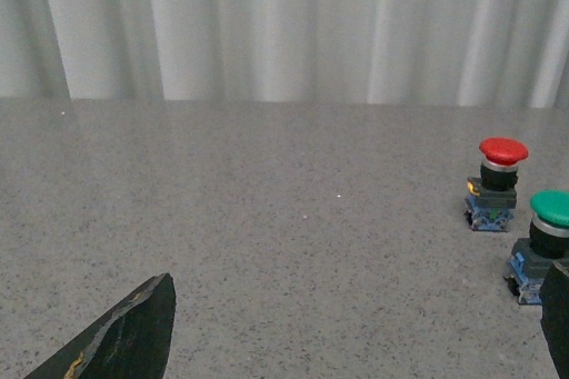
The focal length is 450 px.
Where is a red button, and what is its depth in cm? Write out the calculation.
Position in the image: (506, 151)
Edges: (479, 148), (528, 154)
Size in pixels = sqrt((528 - 479)**2 + (154 - 148)**2) = 49 px
Physical size ~ 3.8 cm
Distance from the camera = focal length * physical size / size in pixels = 450 * 3.8 / 49 = 34.9 cm
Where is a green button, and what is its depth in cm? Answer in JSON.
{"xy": [562, 209], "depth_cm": 27.7}
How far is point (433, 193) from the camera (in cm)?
44.6
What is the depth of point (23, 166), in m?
0.495
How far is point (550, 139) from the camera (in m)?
0.582
